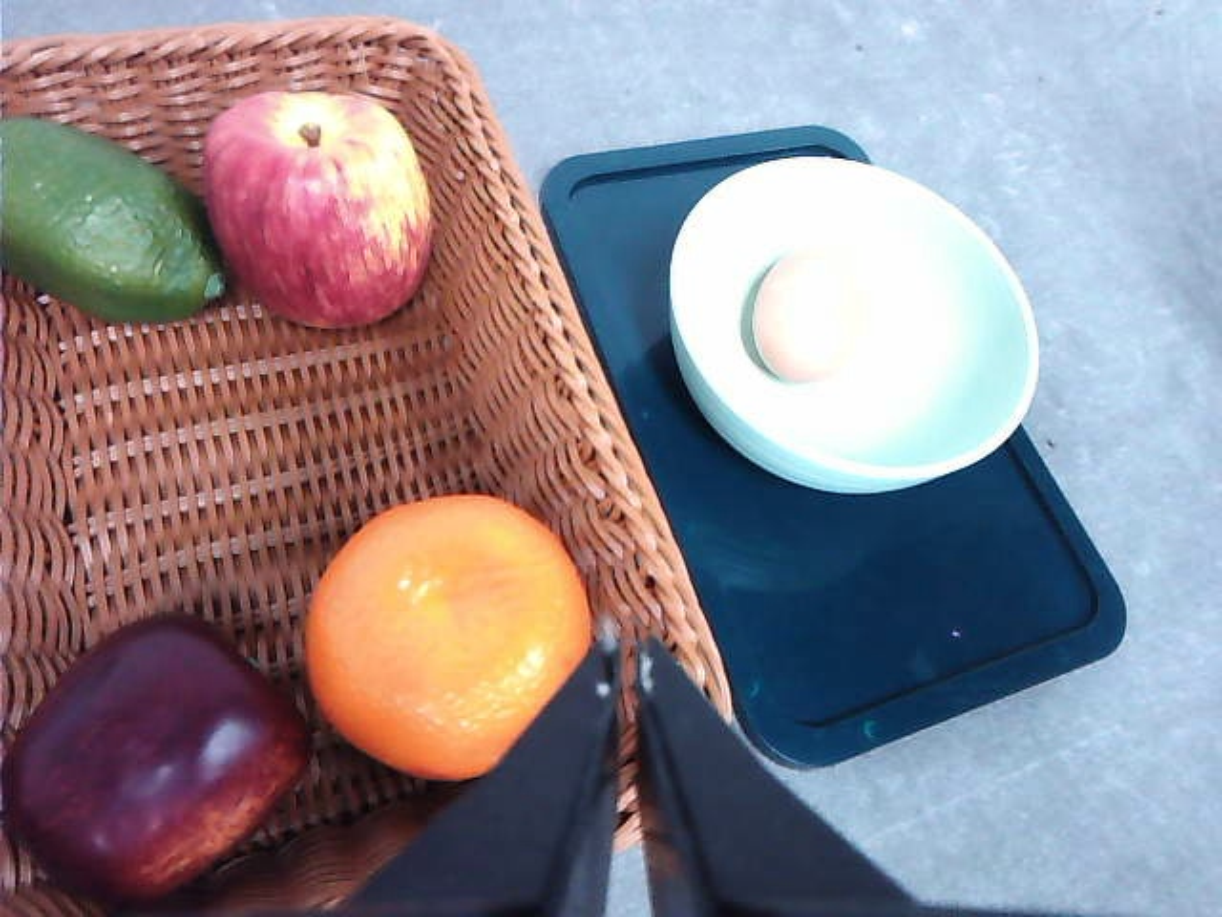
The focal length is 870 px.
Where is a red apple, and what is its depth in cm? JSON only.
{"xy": [319, 209], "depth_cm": 26.6}
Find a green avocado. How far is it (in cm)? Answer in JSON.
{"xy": [102, 228], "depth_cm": 26.8}
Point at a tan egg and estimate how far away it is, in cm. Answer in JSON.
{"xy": [806, 316], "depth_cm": 35.9}
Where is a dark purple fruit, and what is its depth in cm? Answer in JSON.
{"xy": [151, 753], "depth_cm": 19.8}
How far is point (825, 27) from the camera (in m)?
0.479
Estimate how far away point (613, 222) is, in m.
0.385
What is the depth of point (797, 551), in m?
0.332
